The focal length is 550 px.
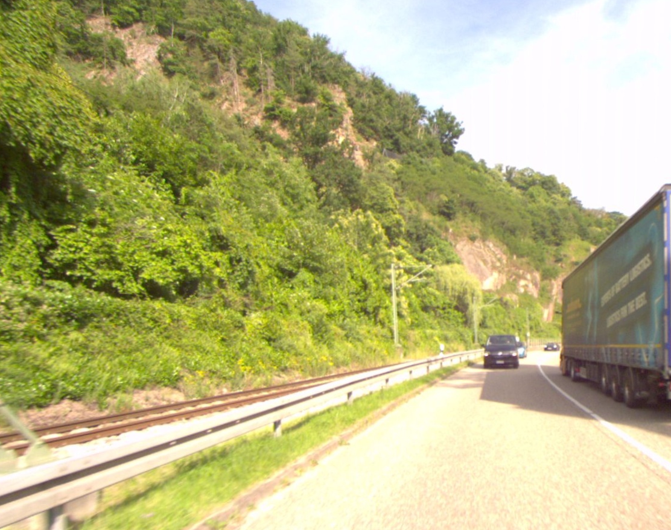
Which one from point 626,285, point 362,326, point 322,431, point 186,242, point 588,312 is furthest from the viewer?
point 362,326

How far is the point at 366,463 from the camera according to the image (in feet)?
24.5

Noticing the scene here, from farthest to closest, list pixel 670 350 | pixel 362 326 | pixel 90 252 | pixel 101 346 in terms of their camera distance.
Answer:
pixel 362 326 → pixel 90 252 → pixel 101 346 → pixel 670 350

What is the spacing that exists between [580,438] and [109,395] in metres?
11.6

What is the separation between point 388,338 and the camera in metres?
40.9

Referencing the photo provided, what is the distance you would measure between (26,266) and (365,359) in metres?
17.6

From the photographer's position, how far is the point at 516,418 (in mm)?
10481

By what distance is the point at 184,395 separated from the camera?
693 inches

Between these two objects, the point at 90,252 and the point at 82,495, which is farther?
the point at 90,252

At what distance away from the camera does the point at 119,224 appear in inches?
1055

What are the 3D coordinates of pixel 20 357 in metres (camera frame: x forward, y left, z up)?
(13.79, 6.45, -2.11)

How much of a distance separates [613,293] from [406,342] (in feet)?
109

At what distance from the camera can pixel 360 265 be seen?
144 ft

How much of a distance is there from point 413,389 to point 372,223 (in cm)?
4393

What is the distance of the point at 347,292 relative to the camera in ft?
132

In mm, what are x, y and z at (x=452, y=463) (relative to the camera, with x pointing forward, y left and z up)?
(7066, -1576, -2678)

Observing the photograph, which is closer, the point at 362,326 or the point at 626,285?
the point at 626,285

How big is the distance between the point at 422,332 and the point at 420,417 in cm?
4245

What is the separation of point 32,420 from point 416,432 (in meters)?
8.09

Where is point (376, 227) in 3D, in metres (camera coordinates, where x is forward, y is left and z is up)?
(58.36, -4.74, 3.82)

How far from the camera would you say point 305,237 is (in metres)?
38.7

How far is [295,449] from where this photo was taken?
7.86m

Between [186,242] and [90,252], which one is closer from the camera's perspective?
[90,252]
